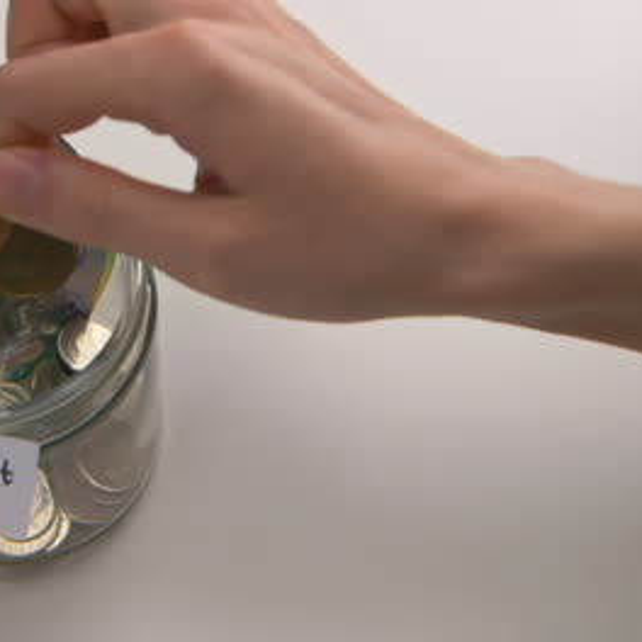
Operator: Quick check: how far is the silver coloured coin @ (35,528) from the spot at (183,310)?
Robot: About 8.6cm.
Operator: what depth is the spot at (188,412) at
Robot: About 46.3cm.
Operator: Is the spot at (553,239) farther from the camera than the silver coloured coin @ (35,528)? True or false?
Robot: False.
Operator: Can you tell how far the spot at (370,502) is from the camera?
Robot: About 44.6cm.
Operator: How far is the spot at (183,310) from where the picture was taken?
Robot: About 47.9cm.
